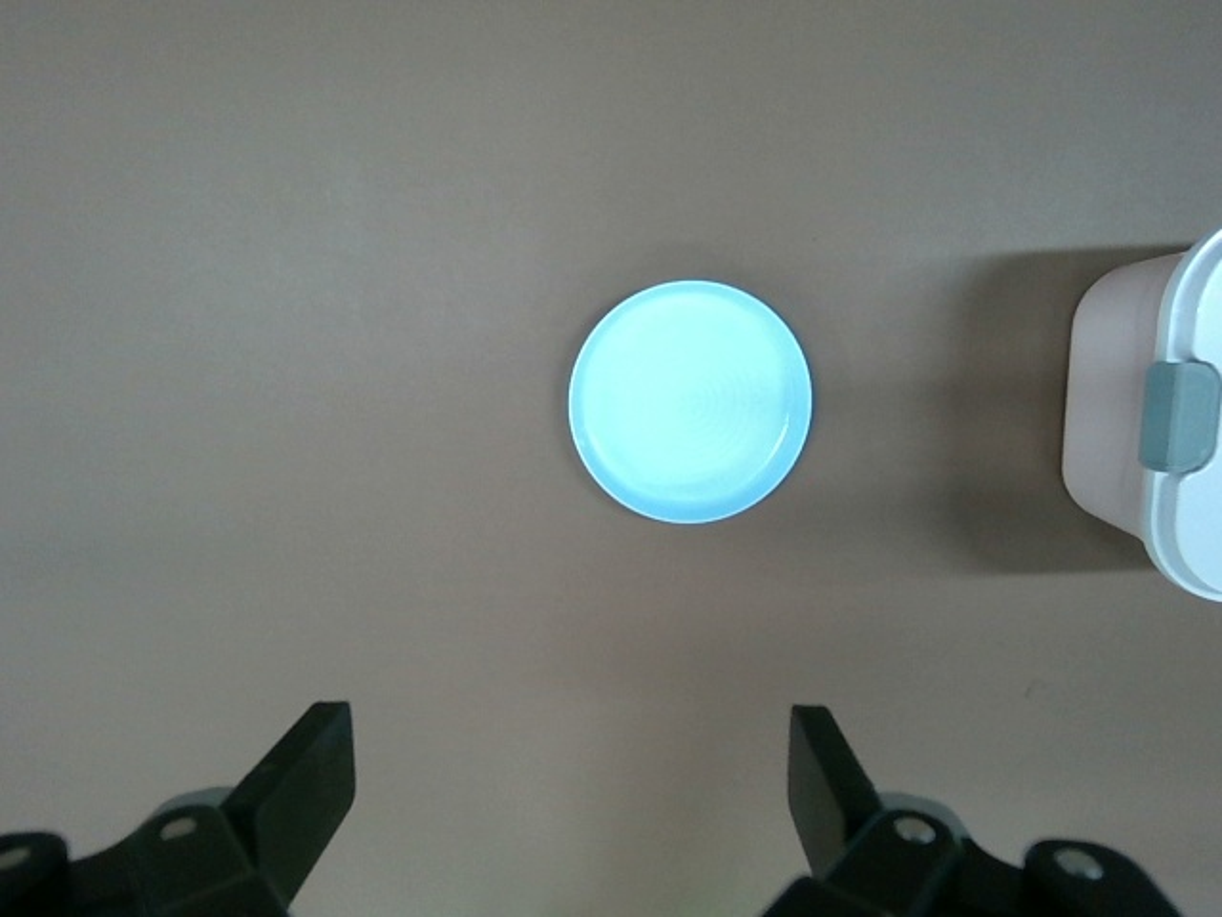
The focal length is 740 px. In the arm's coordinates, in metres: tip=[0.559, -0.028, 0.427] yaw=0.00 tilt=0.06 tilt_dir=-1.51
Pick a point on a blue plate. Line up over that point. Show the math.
Blue plate: at (690, 390)
Spot straight below the gripper: (602, 468)
Offset right in the picture ≈ 0.069 m
Offset up in the picture ≈ 0.060 m
Picture right, in the arm's axes = (cos(yaw), sin(yaw)) = (cos(0.00), sin(0.00)) = (1.000, 0.000)
Picture up, in the arm's axes = (-sin(yaw), cos(yaw)) = (0.000, 1.000)
Move = offset right × picture right + offset up × picture up = 0.069 × (1.000, 0.000) + 0.060 × (0.000, 1.000) = (0.069, 0.060) m
New position = tip + move = (0.559, -0.028) + (0.069, 0.060) = (0.628, 0.032) m
Length of the move = √(0.069² + 0.060²) = 0.091 m
Lined up already (within 0.02 m)? 0.091 ≥ 0.02, so no
